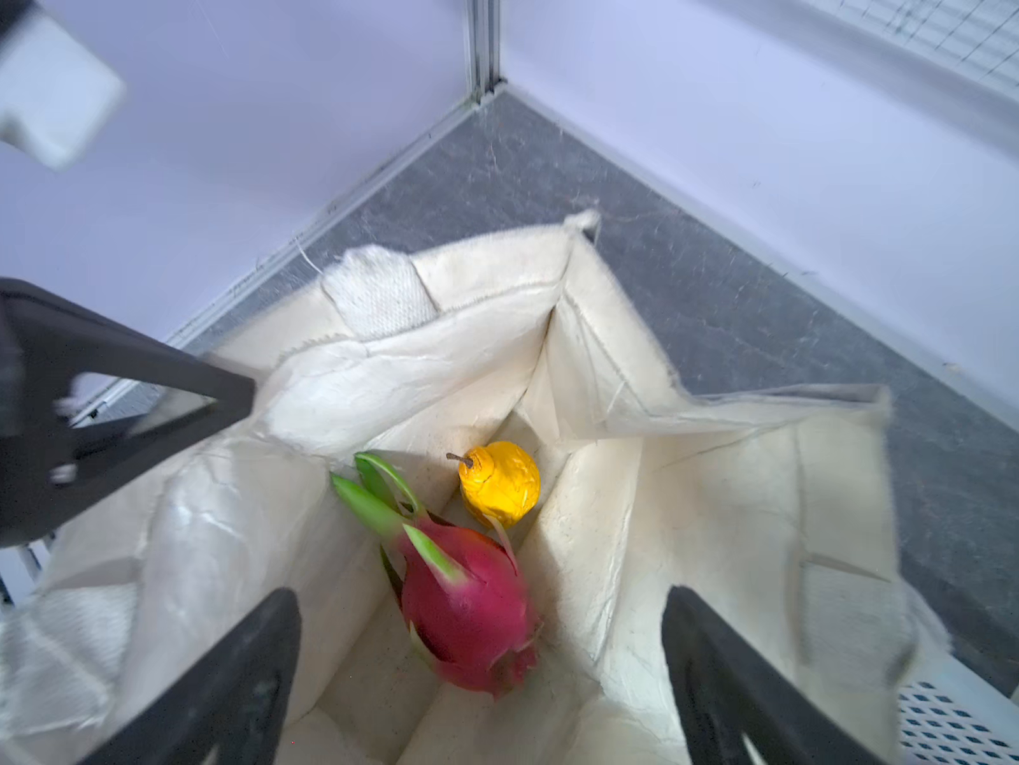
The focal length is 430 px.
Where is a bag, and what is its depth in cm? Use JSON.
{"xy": [449, 349], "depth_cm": 22.0}
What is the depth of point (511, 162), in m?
0.558
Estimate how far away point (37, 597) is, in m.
0.144
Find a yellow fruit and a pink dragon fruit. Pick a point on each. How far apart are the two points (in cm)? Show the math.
Yellow fruit: pixel (500, 479), depth ≈ 34.4 cm
Pink dragon fruit: pixel (462, 593), depth ≈ 28.0 cm
Difference across the image ≈ 6.1 cm
Depth difference = 34.4 − 28.0 = 6.4 cm
Total distance = √(difference across the image² + depth difference²) = √(6.1² + 6.4²) = 8.8 cm
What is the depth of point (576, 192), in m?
0.536
